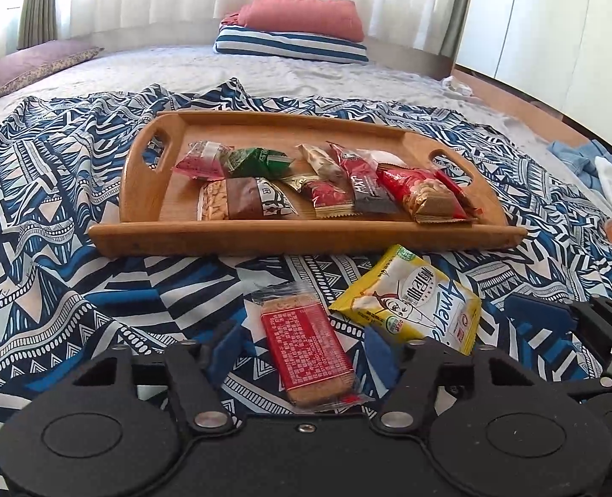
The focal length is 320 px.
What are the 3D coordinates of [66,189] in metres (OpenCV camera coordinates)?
(-0.226, -0.056, 0.233)

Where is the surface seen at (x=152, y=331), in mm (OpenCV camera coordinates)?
(-82, 44, 150)

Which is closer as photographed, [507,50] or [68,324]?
[68,324]

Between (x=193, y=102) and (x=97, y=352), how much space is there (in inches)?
15.87

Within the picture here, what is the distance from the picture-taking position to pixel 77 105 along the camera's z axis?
0.428 m

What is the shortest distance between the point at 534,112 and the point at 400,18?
0.900 meters

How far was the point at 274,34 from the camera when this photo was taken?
105.5 centimetres

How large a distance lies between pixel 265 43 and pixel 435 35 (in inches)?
41.71

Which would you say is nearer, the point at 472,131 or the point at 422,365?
the point at 422,365

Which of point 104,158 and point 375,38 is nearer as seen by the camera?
point 104,158

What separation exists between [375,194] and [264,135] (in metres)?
0.172

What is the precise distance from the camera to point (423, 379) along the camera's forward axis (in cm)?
7.4

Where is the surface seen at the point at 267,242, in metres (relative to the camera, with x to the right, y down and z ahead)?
(-0.025, -0.004, 0.208)

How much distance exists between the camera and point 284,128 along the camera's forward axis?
1.275 ft

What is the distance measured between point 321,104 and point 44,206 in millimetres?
457

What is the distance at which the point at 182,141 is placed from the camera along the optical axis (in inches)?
12.78

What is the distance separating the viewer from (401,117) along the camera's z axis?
57.7 centimetres

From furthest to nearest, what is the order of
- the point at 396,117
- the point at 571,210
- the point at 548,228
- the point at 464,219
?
the point at 396,117 > the point at 571,210 > the point at 548,228 > the point at 464,219

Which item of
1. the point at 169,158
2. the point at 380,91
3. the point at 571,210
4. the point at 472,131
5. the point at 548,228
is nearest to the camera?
the point at 169,158

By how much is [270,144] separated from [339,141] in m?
0.095

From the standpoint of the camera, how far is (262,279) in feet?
0.645

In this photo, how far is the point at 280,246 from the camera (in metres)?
0.212

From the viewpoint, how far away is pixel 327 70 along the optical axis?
95.4 centimetres
